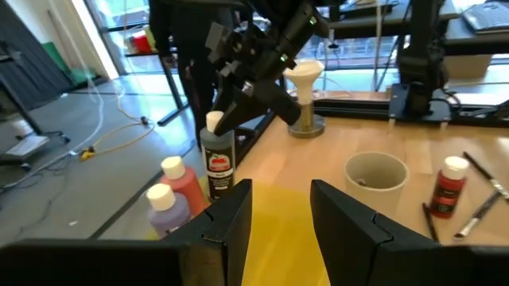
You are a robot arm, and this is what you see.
Someone meant to say 'the left one' of the red-labelled bottle located at (451, 179) and the white cap located at (160, 193), as the camera sees them, but said 'the right one' by mistake. Which did they intend, the red-labelled bottle located at (451, 179) or the white cap located at (160, 193)?
(A) the red-labelled bottle
(B) the white cap
=> B
Someone behind the camera has a finger on the red-labelled bottle located at (451, 179). Should I tell them to slide it right or left to reach the white cap located at (160, 193)?
(A) right
(B) left
=> B
